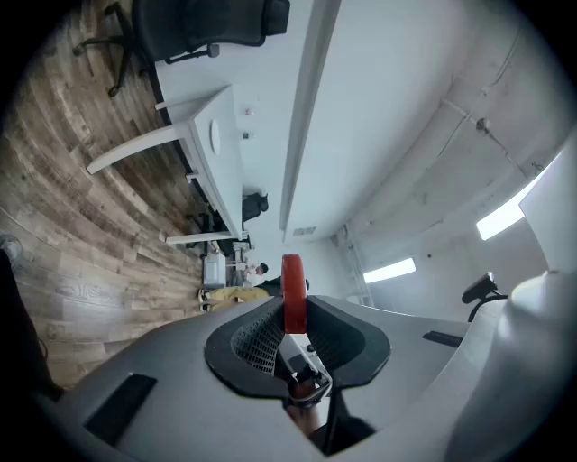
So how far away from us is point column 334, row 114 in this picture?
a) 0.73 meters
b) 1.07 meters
b
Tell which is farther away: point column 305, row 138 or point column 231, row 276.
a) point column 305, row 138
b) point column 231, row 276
b
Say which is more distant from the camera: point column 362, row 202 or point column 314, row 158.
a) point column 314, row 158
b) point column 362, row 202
b
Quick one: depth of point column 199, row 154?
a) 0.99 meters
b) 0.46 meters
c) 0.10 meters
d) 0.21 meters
b
